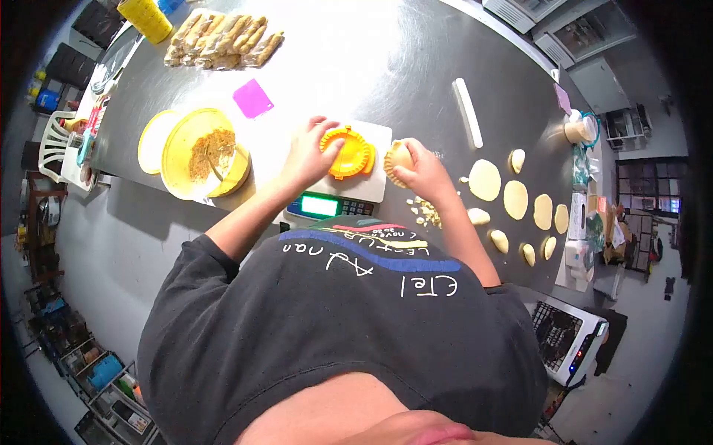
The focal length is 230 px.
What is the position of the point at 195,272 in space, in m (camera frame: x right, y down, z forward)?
(-0.192, 0.057, 0.234)

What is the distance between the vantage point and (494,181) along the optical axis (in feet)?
1.85

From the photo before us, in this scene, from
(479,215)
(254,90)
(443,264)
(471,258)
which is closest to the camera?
(443,264)

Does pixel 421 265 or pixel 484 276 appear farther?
pixel 484 276

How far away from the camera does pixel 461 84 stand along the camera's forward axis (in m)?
0.53

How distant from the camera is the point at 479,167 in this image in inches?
22.00

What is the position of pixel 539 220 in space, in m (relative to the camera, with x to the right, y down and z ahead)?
(0.683, -0.023, 0.606)

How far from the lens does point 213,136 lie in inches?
17.70

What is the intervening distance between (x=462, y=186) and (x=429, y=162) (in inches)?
12.28

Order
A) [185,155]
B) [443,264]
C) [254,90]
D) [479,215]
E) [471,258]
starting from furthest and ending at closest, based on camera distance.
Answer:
[479,215] → [254,90] → [185,155] → [471,258] → [443,264]

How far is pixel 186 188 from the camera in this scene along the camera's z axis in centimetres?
40.0

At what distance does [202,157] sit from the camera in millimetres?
453

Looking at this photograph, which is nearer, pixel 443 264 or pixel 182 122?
pixel 443 264

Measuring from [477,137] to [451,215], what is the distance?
39.6cm

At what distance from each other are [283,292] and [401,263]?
4.67 inches

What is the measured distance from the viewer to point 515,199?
0.58 m

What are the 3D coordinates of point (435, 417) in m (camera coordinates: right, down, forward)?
(0.045, 0.098, 0.080)

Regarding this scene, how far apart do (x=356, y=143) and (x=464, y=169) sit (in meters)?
0.33

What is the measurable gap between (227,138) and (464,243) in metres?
0.55

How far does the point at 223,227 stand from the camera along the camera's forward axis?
30.4 cm

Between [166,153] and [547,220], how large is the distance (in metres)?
1.17

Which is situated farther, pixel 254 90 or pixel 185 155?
pixel 254 90

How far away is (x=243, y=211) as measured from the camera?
30.7 centimetres
